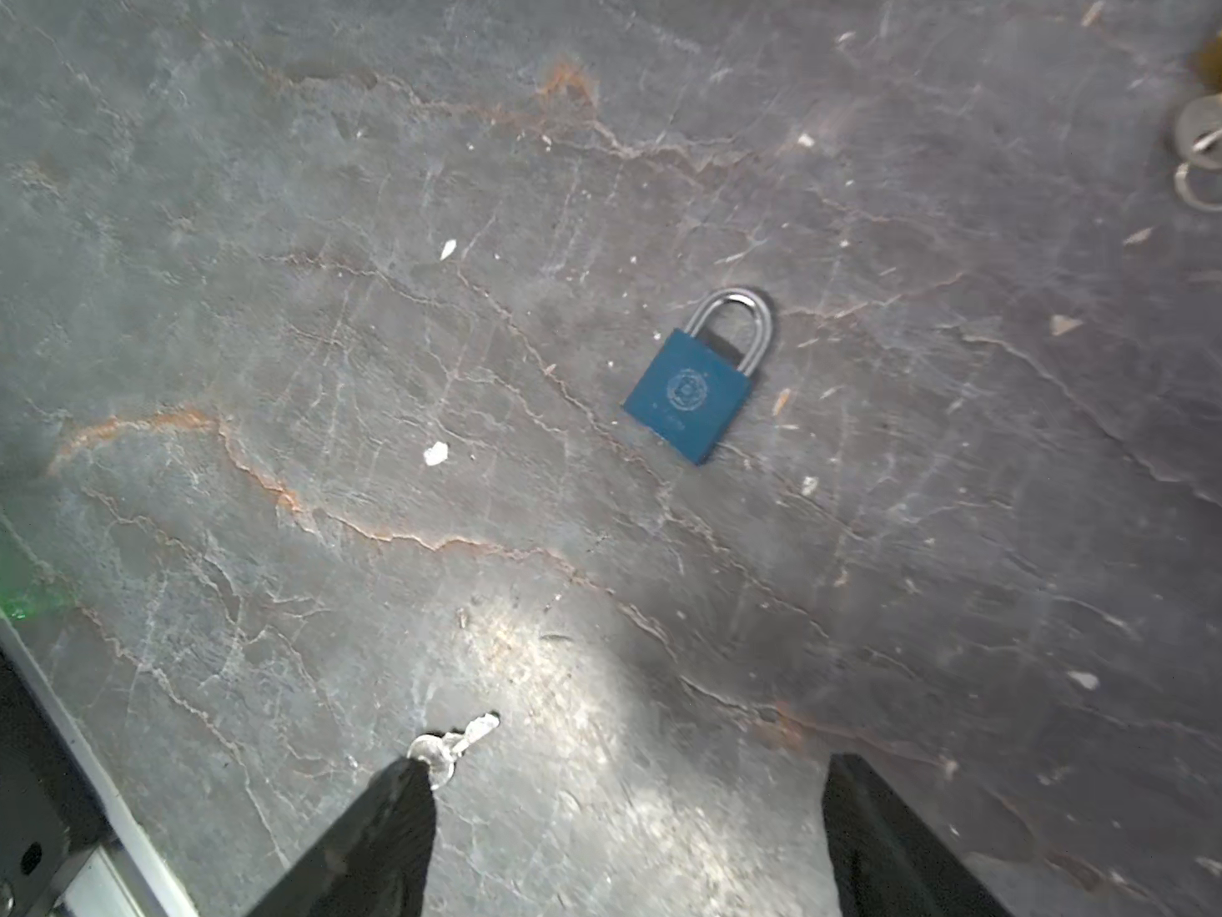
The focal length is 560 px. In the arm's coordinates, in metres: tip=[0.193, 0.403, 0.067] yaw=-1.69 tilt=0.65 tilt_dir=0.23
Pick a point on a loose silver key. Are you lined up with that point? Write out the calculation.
Loose silver key: pixel (452, 744)
Where the gripper would land if it went straight down: (674, 715)
Error right in the picture ≈ -0.063 m
Error up in the picture ≈ -0.011 m
Picture right, in the arm's axes = (cos(yaw), sin(yaw)) = (cos(-1.69), sin(-1.69)) = (-0.119, -0.993)
Picture up, in the arm's axes = (-sin(yaw), cos(yaw)) = (0.993, -0.119)
Move = error right · picture right + error up · picture up = -0.063 · (-0.119, -0.993) + (-0.011) · (0.993, -0.119) = (-0.003, 0.064) m
New position = tip + move = (0.193, 0.403) + (-0.003, 0.064) = (0.190, 0.467) m
Distance to move = √((-0.003)² + 0.064²) = 0.064 m
Lined up (within 0.02 m)? 0.064 ≥ 0.02, so no
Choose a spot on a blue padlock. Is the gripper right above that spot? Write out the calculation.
Blue padlock: pixel (690, 390)
Where the gripper would land if it went straight down: (674, 715)
Error right in the picture ≈ 0.008 m
Error up in the picture ≈ 0.077 m
Picture right, in the arm's axes = (cos(yaw), sin(yaw)) = (cos(-1.69), sin(-1.69)) = (-0.119, -0.993)
Picture up, in the arm's axes = (-sin(yaw), cos(yaw)) = (0.993, -0.119)
Move = error right · picture right + error up · picture up = 0.008 · (-0.119, -0.993) + 0.077 · (0.993, -0.119) = (0.076, -0.017) m
New position = tip + move = (0.193, 0.403) + (0.076, -0.017) = (0.269, 0.386) m
Distance to move = √(0.076² + (-0.017)²) = 0.078 m
Lined up (within 0.02 m)? 0.078 ≥ 0.02, so no
